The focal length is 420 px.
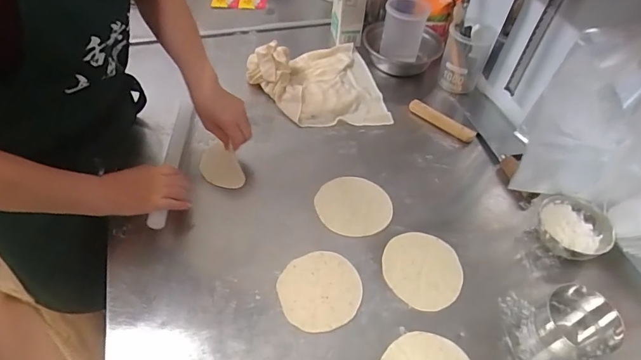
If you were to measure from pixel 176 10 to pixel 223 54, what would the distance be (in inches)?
14.46

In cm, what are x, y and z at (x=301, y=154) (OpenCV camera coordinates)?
(-3.6, -4.8, 80.2)

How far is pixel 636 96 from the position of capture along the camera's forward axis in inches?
21.43

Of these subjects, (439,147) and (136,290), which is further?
(439,147)

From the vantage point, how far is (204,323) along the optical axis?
573mm

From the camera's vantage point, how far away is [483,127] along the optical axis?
90.0cm

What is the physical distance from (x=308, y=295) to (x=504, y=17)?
70.4 cm

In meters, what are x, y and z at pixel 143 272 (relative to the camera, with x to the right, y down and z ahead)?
(-0.265, 0.138, 0.622)

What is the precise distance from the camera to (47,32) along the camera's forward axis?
48.9 centimetres

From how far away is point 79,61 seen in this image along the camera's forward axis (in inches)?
21.27

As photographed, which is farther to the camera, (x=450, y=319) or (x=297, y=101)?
(x=297, y=101)

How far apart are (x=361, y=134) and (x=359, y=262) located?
0.978 feet

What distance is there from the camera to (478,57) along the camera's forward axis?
2.894ft

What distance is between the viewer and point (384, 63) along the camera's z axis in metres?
0.94

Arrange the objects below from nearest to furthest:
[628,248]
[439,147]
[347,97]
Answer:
[628,248]
[439,147]
[347,97]

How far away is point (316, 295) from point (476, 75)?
619 mm

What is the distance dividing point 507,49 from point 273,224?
0.60 metres

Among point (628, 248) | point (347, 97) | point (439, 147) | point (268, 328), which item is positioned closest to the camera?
point (268, 328)

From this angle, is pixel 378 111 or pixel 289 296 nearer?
pixel 289 296

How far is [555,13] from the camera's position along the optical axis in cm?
71.1

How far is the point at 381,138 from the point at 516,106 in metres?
0.28

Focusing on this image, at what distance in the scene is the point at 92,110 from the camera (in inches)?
25.90

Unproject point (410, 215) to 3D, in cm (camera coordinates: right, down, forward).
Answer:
(15.5, 6.2, 71.6)
